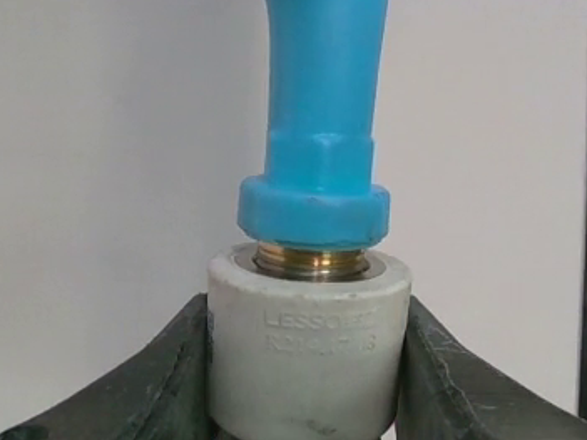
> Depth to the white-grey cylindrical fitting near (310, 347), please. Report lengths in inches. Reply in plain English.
Somewhere near 4.2 inches.
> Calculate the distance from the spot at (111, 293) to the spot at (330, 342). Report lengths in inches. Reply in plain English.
roughly 13.7 inches
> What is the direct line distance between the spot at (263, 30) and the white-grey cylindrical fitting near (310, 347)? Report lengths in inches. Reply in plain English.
roughly 12.9 inches
